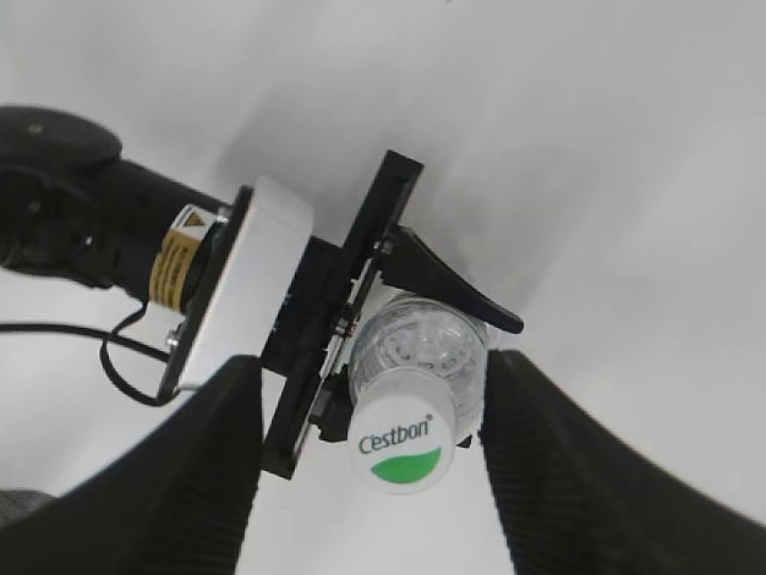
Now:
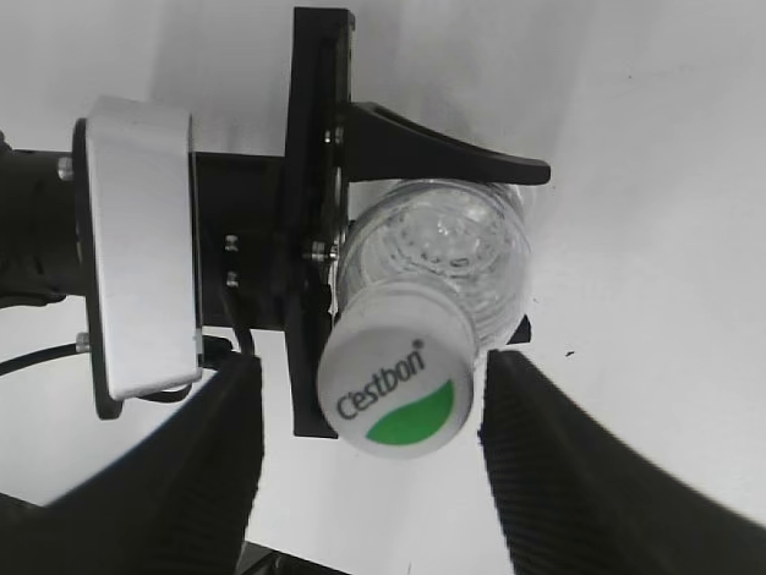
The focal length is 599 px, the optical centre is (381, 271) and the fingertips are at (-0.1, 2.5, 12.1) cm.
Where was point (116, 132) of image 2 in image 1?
[271, 207]
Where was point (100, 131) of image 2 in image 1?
[262, 203]
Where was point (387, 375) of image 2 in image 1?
[401, 431]
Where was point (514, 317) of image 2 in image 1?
[471, 424]
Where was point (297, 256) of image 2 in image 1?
[326, 324]
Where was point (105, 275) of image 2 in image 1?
[219, 297]
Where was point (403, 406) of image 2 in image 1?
[403, 456]
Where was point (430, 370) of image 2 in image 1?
[430, 436]
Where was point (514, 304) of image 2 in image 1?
[474, 414]
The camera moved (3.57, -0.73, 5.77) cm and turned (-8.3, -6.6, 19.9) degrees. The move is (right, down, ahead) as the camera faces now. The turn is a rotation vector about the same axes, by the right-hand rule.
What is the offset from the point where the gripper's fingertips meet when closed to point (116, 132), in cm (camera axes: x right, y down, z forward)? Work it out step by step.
In image 1: (271, 207)
Lens distortion: small
With the camera's turn undone = (271, 207) rotated by (8.3, 6.6, -19.9) degrees = (308, 151)
Disparity in x = 308 - 116 = 192 px
Pixels from centre = 308 - 381 = -73 px
Depth = (focal length · move right - pixels from centre · move ahead) / disparity = (599 · 3.57 - (-73) · 5.77) / 192 = (2138.43 - (-421.21)) / 192 = 2559.64 / 192 = 13.3 cm
Right of the camera = (x - centre x) · depth / focal length = (116 - 381) · 13.3 / 599 = -5.9 cm
Down from the camera = (y - centre y) · depth / focal length = (132 - 271) · 13.3 / 599 = -3.1 cm
Offset = (right, down, depth) - fingertips = (-5.9, -3.1, 13.3) - (-0.1, 2.5, 12.1) = (-5.8, -5.6, 1.2) cm
Between the fingers? no
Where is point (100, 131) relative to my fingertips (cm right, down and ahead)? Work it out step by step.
In image 1: (262, 203)
Lens distortion: small
With the camera's turn undone = (262, 203) rotated by (8.3, 6.6, -19.9) degrees = (298, 150)
Disparity in x = 298 - 100 = 198 px
Pixels from centre = 298 - 381 = -83 px
Depth = (focal length · move right - pixels from centre · move ahead) / disparity = (599 · 3.57 - (-83) · 5.77) / 198 = (2138.43 - (-478.91)) / 198 = 2617.34 / 198 = 13.2 cm
Right of the camera = (x - centre x) · depth / focal length = (100 - 381) · 13.2 / 599 = -6.2 cm
Down from the camera = (y - centre y) · depth / focal length = (131 - 271) · 13.2 / 599 = -3.1 cm
Offset = (right, down, depth) - fingertips = (-6.2, -3.1, 13.2) - (-0.1, 2.5, 12.1) = (-6.1, -5.6, 1.1) cm
Between the fingers? no
